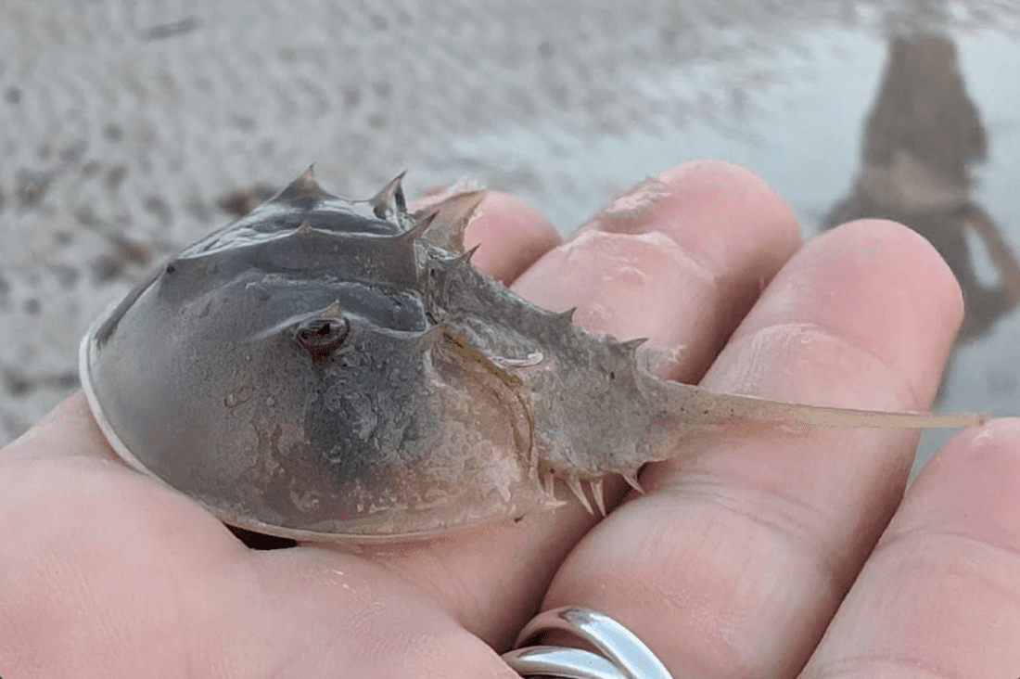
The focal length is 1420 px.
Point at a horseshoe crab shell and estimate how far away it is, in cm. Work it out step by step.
Location: (380, 377)
Edge pixels: (81, 347), (975, 421)
Apparent span = sqrt((975 - 81)^2 + (421 - 347)^2) = 897 px
True span: about 8.0 cm
Distance = focal length * true span / apparent span = 1420 * 8.0 / 897 = 12.7 cm
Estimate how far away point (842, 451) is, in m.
0.139
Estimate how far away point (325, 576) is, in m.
0.123
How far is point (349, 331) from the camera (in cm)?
12.4
